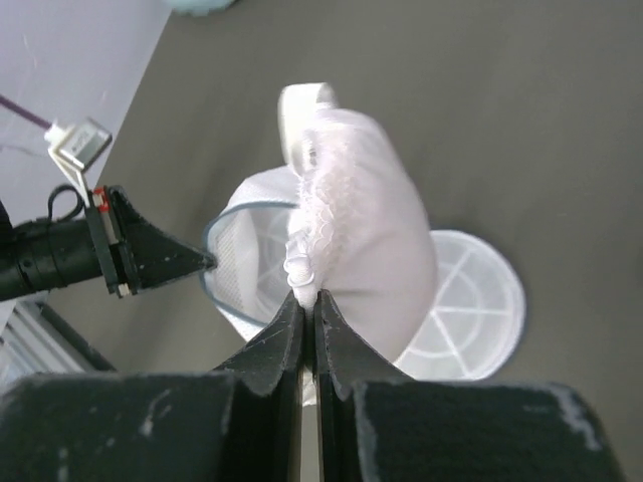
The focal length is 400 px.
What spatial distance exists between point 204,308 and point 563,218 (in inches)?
16.47

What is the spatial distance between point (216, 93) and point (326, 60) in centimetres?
17.1

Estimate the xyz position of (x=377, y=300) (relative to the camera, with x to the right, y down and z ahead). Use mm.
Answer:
(23, 23, 164)

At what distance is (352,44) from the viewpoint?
476 mm

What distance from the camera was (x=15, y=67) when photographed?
54.8cm

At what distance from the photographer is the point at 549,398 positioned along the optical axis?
33 mm

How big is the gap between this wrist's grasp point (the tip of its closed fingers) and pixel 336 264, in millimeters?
16

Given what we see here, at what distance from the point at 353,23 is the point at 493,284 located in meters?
0.351

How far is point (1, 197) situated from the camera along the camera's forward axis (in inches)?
23.76

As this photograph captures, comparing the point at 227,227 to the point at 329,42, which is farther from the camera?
the point at 329,42

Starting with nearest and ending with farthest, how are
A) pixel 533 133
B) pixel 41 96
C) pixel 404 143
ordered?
1. pixel 533 133
2. pixel 404 143
3. pixel 41 96

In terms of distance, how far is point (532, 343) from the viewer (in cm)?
35.2

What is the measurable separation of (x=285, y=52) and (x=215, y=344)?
0.390m

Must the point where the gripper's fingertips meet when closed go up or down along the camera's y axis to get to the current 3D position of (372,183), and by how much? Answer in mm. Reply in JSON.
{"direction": "up", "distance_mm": 46}

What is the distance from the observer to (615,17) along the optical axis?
1.185 feet

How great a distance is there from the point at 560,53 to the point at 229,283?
1.300ft

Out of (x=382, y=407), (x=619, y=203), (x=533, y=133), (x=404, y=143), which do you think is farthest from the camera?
(x=404, y=143)

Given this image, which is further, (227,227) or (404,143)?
(404,143)

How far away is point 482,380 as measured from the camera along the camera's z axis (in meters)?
0.361

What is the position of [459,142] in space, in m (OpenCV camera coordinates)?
(0.143, -0.106, 0.405)

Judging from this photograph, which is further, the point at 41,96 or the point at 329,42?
the point at 41,96

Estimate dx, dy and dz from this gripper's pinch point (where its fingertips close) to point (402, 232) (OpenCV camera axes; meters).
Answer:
(0.039, -0.025, 0.021)

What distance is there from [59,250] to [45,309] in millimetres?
428

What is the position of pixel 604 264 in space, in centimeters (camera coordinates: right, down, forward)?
(24.6, 1.8, 33.8)

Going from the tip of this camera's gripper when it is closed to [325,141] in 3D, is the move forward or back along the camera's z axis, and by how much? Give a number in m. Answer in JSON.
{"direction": "forward", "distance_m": 0.024}

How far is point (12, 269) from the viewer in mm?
312

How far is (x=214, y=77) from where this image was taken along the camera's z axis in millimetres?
565
